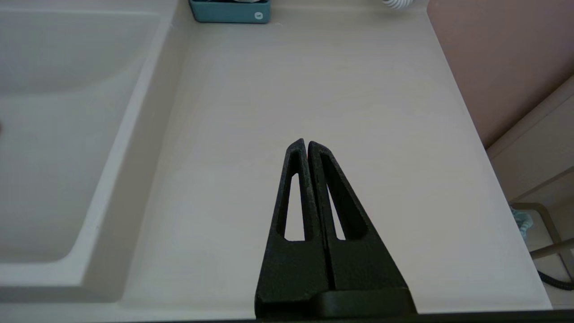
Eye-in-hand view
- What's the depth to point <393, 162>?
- 0.332 m
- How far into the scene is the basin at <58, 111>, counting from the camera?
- 0.423 m
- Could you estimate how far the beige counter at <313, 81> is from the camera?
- 0.401 m
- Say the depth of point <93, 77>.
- 0.452 m
